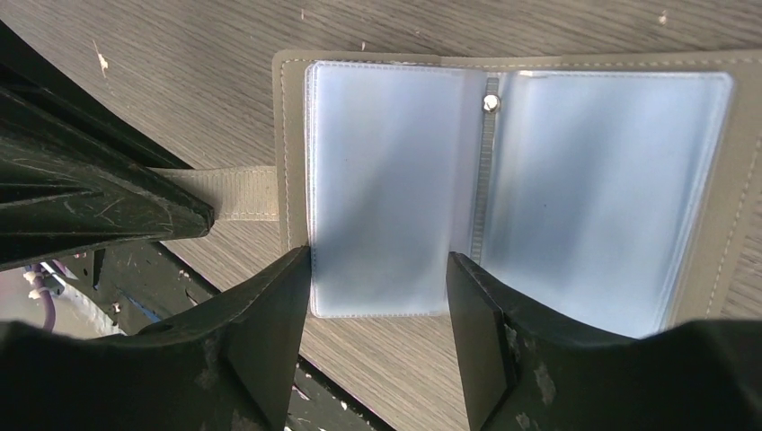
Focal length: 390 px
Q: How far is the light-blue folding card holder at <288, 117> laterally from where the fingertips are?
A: Something like 0.031 metres left.
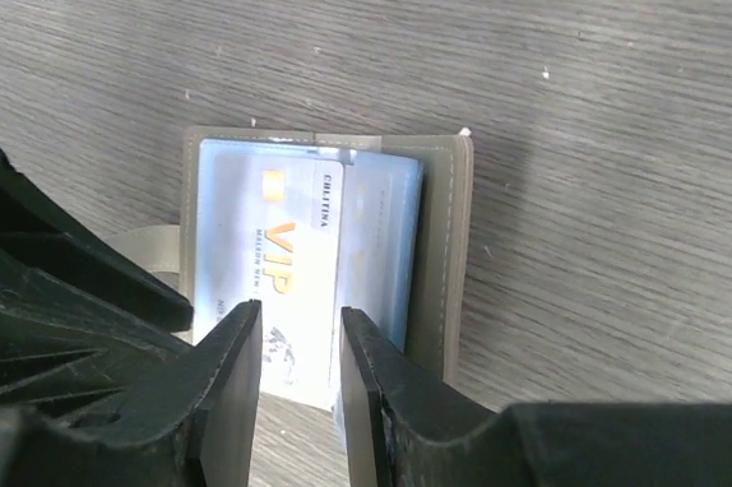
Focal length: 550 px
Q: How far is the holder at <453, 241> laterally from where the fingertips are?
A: Something like 0.051 metres right.
